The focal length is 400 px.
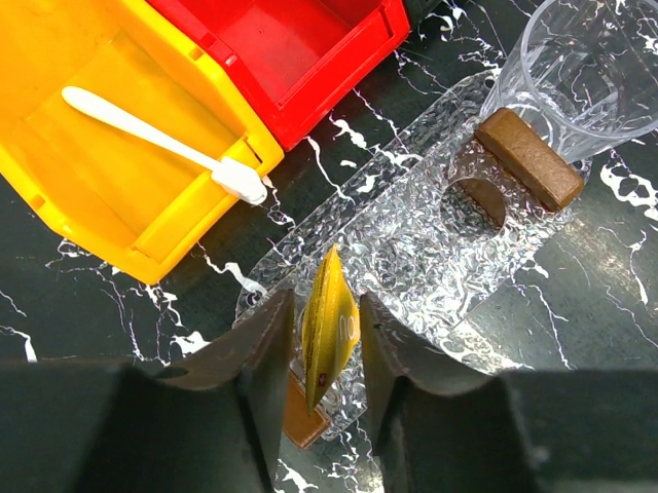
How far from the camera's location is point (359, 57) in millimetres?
259

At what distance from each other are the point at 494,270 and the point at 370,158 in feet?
0.411

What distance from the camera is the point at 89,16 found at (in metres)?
0.276

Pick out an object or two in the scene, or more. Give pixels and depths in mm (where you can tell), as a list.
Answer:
- white toothbrush (155, 139): 253 mm
- clear glass cup (586, 72)
- clear glass tray (411, 236)
- yellow bin (94, 196): 275 mm
- yellow toothpaste tube (331, 324)

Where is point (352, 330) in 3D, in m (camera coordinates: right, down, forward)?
(0.008, 0.030, 0.152)

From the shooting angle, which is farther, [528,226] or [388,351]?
[528,226]

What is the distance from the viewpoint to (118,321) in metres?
0.271

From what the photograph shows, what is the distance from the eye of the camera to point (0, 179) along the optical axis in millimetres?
288

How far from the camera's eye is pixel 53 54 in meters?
0.278

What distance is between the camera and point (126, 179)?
284 millimetres

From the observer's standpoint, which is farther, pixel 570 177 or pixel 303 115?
pixel 303 115

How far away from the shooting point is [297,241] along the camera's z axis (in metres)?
0.278

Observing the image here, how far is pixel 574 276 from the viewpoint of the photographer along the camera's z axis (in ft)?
0.895

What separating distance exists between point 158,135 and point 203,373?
0.220 m

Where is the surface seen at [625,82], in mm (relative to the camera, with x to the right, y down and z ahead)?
(171, -97, 229)

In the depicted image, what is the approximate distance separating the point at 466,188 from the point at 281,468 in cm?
20.7

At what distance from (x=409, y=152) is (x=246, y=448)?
10.02 inches

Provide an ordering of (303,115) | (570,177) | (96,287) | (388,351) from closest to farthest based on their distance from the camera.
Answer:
(388,351)
(570,177)
(303,115)
(96,287)
